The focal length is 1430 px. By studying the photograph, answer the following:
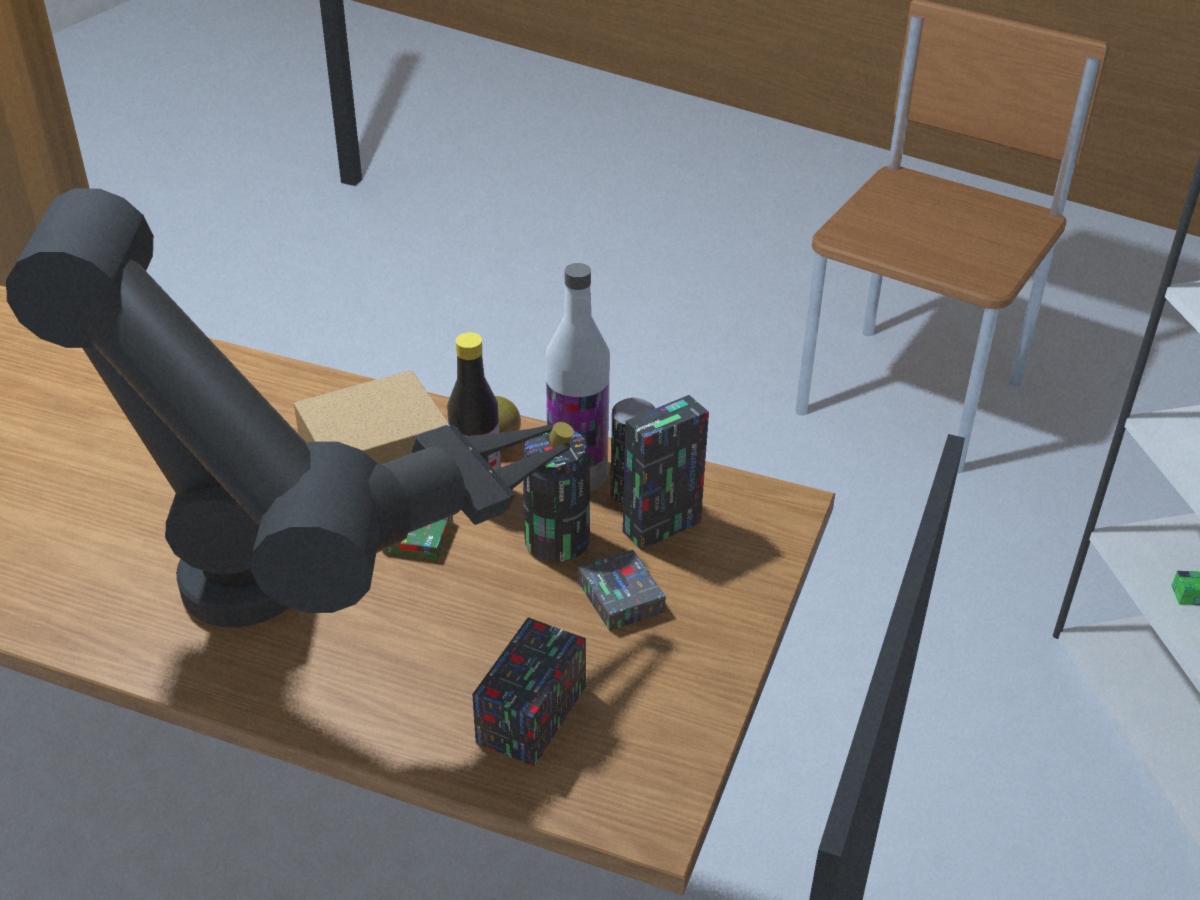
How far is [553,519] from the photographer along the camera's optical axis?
1.630m

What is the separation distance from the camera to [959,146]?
4.182 metres

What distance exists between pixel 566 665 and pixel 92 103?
3.669 metres

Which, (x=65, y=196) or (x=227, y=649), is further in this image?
(x=227, y=649)

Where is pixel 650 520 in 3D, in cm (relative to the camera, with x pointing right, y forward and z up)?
(5.9, 167.5, -8.3)

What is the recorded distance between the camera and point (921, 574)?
1.497 meters

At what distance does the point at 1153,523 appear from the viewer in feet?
8.570

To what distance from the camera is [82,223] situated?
52.57 inches

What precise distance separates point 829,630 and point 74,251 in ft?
5.984

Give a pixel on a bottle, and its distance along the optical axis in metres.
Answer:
(580, 373), 1.658 metres

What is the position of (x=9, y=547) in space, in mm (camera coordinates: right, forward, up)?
(-698, 1689, -115)

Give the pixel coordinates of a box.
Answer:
(621, 590)

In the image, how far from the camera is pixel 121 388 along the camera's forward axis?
1.417 metres

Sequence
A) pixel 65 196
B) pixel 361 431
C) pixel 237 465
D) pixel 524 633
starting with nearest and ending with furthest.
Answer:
pixel 237 465
pixel 65 196
pixel 524 633
pixel 361 431

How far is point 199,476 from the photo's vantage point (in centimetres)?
149.0

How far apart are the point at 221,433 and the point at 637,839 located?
0.552m

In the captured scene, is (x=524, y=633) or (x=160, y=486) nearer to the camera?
(x=524, y=633)

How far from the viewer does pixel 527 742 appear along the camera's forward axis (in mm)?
1429

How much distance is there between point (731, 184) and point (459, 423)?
2.638 metres
